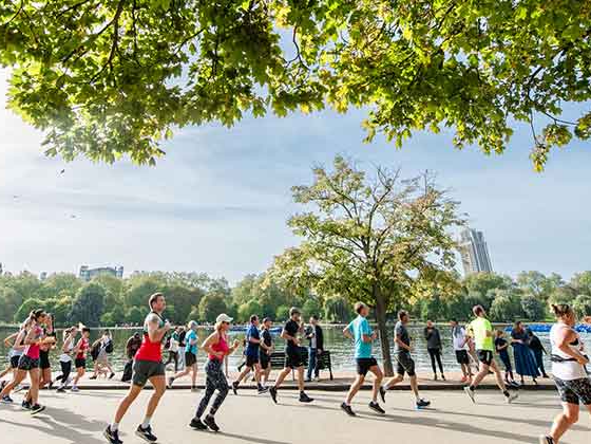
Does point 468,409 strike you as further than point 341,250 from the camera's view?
No

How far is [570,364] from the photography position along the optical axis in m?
5.27

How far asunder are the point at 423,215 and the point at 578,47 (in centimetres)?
1009

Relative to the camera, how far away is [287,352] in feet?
33.3

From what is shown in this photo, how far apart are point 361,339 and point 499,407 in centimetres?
308

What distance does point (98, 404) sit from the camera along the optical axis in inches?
367

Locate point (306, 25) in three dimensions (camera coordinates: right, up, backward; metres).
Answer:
(0.13, 2.33, -4.92)

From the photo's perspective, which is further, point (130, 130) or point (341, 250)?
point (341, 250)

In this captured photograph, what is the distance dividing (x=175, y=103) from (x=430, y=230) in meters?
12.3

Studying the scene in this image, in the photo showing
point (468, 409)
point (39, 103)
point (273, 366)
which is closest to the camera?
point (39, 103)

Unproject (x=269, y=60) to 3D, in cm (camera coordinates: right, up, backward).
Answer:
(-33, 209, -539)

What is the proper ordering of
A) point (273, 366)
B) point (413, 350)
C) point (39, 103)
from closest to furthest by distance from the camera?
point (39, 103)
point (413, 350)
point (273, 366)

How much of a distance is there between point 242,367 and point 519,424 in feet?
30.9

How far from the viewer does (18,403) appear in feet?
30.0

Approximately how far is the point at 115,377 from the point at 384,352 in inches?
385

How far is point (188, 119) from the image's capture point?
19.4 ft

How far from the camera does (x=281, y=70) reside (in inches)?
219

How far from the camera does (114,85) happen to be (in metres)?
5.55

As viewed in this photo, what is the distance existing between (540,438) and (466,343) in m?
8.39

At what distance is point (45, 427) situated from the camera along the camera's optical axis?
700 cm

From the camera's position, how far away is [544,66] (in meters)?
6.11

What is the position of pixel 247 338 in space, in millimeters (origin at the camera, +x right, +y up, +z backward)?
(-1336, -3256, -11561)

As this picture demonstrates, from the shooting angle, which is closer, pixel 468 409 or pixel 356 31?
pixel 356 31
